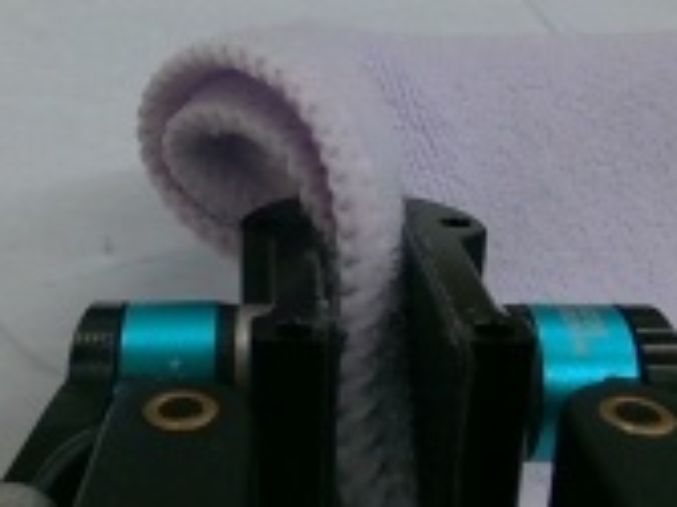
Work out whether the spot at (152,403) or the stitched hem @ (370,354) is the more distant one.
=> It would be the stitched hem @ (370,354).
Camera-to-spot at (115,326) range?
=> 0.082 m.
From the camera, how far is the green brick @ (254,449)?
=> I don't see any green brick in this image.
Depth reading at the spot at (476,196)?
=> Maybe 0.161 m.
